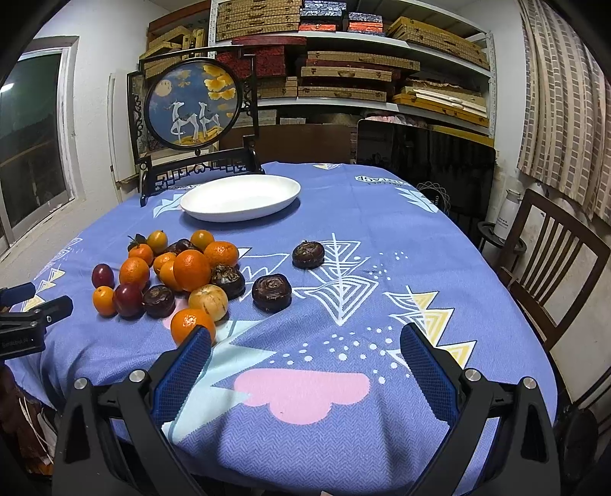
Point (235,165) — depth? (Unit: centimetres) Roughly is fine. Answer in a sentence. Point (235,165) sits 70 cm from the camera.
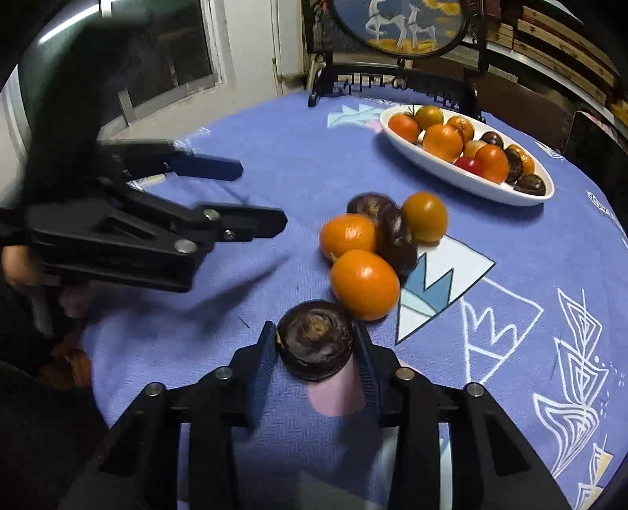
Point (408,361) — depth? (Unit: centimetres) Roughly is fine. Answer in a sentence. Point (408,361) sits 12 cm from the camera.
